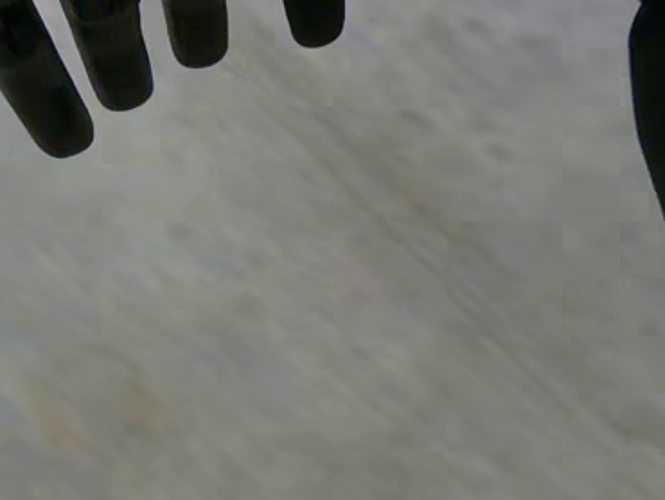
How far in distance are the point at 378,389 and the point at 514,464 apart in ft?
0.417

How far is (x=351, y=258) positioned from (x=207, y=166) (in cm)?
13.8

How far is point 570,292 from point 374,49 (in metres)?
0.266

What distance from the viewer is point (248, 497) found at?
53.7 centimetres

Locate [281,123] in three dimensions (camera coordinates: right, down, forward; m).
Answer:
(-0.042, -0.104, 0.599)

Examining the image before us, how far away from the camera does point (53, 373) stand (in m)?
0.538

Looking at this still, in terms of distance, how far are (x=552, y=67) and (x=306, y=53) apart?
0.217m

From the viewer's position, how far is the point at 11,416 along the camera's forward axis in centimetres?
52.8

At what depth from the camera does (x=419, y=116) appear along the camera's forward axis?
2.016ft

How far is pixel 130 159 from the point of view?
0.574 metres

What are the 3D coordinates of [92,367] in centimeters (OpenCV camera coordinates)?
(-18.6, 9.2, 54.2)

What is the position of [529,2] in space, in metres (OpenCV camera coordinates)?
(0.175, -0.219, 0.647)

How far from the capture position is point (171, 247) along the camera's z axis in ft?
1.857

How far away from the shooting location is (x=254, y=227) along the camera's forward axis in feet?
1.897

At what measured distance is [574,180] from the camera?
61.5 cm

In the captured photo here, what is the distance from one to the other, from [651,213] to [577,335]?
0.129m

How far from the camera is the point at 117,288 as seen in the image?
55.5 cm

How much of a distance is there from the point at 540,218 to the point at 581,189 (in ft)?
0.152
